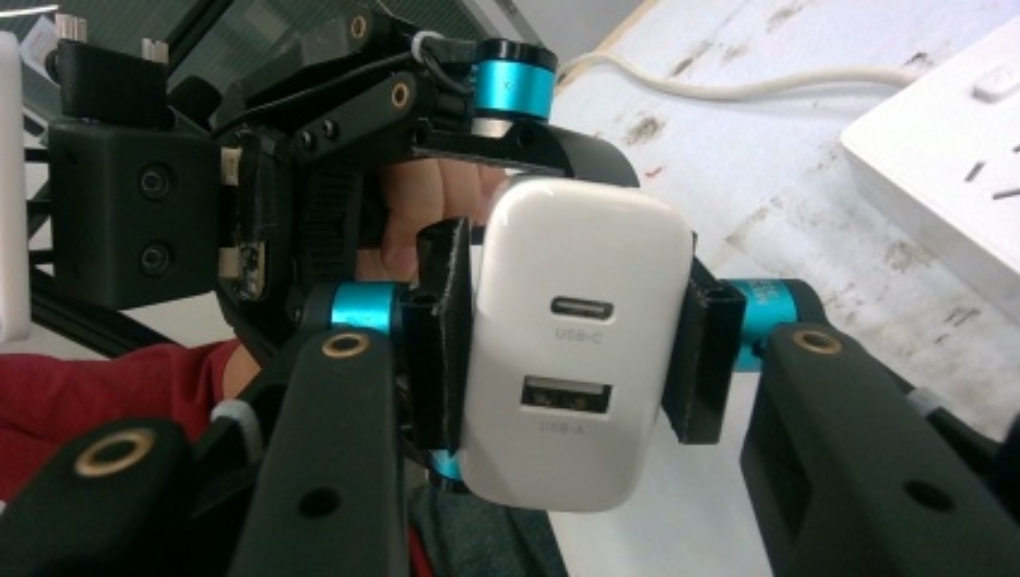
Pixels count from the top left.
the white charger located at <590, 244> actual length = 60 mm.
measured depth of the power strip located at <932, 145> = 172 mm.
the white charger located at <590, 244> width, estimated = 34 mm.
range the power strip located at <932, 145> to the white charger located at <590, 244> = 158 mm.
the white charger located at <590, 244> depth estimate = 88 mm.
